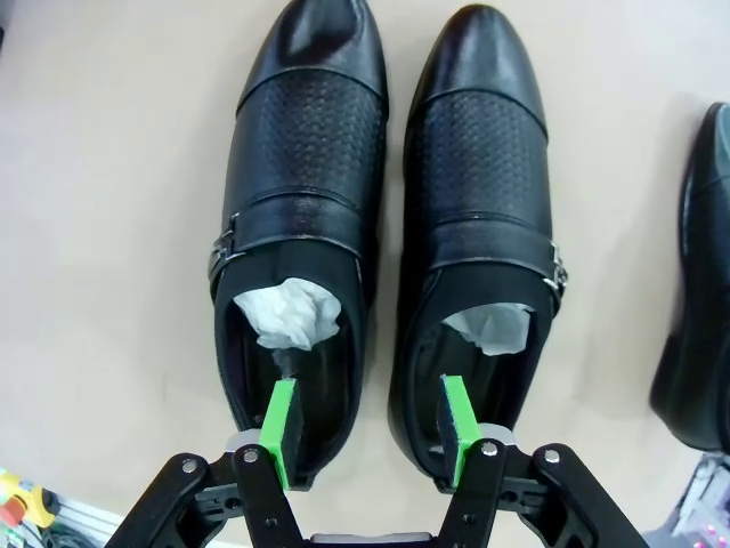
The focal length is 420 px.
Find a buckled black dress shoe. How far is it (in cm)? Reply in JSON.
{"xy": [477, 233], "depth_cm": 17.4}
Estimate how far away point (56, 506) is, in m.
0.448
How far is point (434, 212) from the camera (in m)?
0.190
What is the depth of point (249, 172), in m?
0.186
